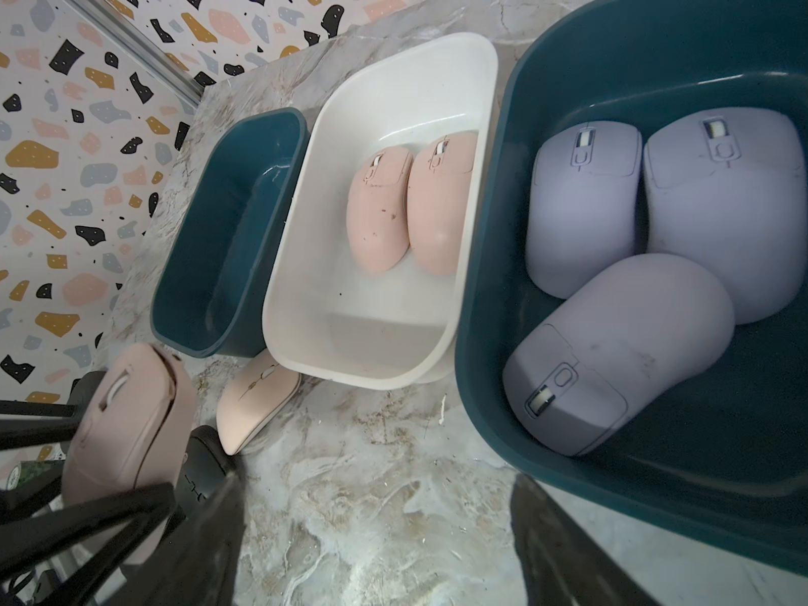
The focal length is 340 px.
Lining up the fingers on the pink mice at [441, 173] means moving them 1.7 in to the right and 2.2 in up.
To grasp the teal bin at [740, 463], the jaws have to slide right.
The distance from the camera to the pink mice at [441, 173] comes out to 9.8 in.
